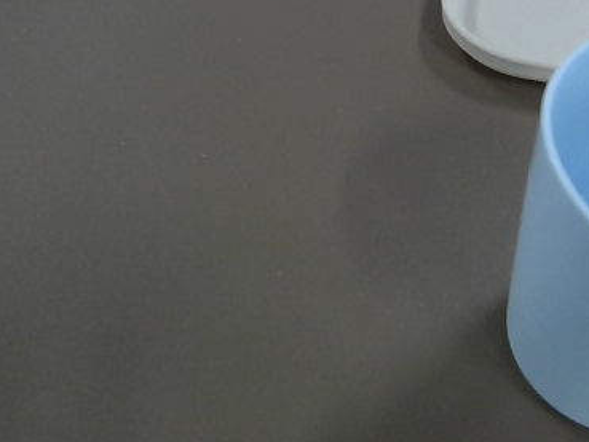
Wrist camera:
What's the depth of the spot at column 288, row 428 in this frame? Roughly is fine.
Approx. 19 cm
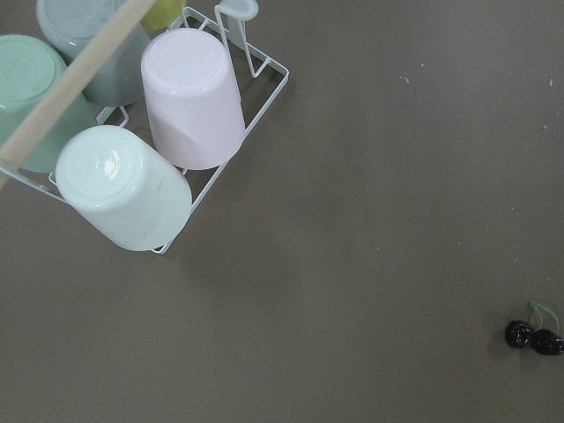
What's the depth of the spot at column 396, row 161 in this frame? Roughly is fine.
Approx. 43 cm
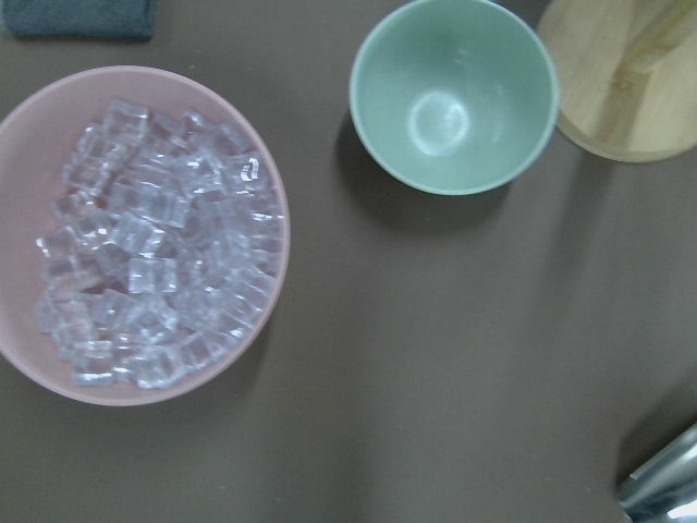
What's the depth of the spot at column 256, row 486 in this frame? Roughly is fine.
Approx. 37 cm
